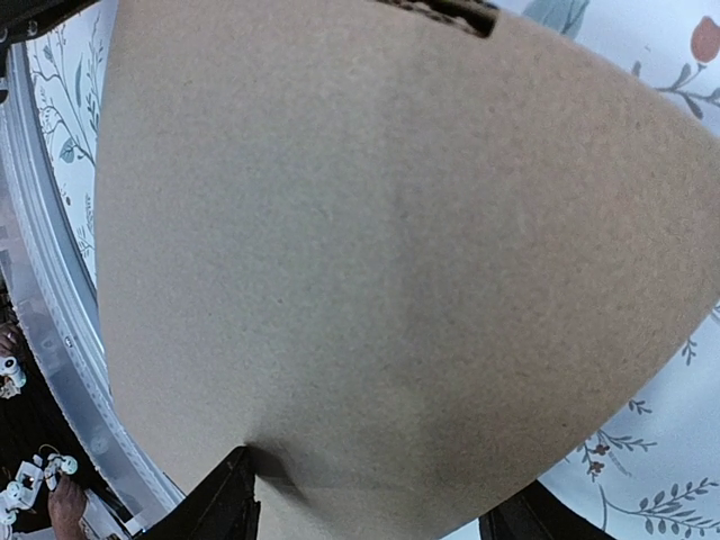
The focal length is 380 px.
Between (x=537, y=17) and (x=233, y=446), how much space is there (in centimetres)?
12.8

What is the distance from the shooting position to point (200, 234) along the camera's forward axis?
74mm

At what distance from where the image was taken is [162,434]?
0.13 meters

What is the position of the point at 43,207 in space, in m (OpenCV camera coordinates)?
(-0.250, -0.047, 0.227)

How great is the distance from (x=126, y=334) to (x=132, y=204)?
0.171 feet

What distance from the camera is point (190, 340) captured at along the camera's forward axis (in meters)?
0.09

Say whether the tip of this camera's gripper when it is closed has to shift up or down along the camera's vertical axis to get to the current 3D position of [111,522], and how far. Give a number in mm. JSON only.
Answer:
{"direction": "down", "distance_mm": 609}

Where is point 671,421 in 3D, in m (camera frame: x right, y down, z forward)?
(0.072, 0.036, 0.065)

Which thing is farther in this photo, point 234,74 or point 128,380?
point 128,380

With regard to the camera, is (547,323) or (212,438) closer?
(547,323)

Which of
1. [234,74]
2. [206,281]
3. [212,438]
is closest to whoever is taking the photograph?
[234,74]

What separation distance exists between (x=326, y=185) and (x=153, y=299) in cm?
6.8

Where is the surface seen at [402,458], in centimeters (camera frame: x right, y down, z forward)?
(0.8, 3.6, 6.6)

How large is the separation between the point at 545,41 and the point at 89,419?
0.52m

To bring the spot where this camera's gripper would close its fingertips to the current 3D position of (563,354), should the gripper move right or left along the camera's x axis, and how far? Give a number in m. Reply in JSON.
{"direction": "right", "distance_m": 0.026}

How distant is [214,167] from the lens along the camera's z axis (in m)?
0.07

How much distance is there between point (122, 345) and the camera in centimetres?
11.8

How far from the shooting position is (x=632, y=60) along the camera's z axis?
51 millimetres

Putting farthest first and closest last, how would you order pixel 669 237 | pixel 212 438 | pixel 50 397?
pixel 50 397
pixel 212 438
pixel 669 237

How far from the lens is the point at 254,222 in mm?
66

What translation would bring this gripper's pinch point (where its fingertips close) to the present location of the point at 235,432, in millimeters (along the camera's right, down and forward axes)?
(-36, -8, 1)

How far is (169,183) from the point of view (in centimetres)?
7.5

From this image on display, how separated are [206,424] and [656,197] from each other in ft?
0.39

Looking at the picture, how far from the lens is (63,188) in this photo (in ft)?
0.62

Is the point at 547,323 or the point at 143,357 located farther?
the point at 143,357

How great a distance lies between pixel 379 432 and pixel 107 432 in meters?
0.40

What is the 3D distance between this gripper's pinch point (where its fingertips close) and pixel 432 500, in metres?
0.03
